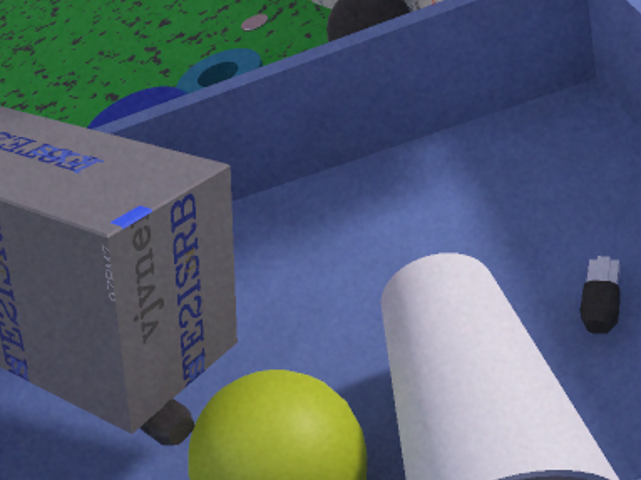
<question>Which is the more distant of the plug seen at <601, 295> and the spot at <223, 32>? Format: JSON</question>
<answer>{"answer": "spot at <223, 32>"}</answer>
<question>Report the depth value at the spot at <106, 39>. Answer in cm. Format: JSON</question>
<answer>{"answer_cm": 73.7}</answer>
<question>Calculate the distance from the plug seen at <601, 295> to the spot at <106, 39>. Answer in cm. Format: JSON</question>
<answer>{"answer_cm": 55.1}</answer>
<question>What's the distance from my viewpoint to the spot at <99, 101>, in cm? Format: JSON</question>
<answer>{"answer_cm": 64.7}</answer>
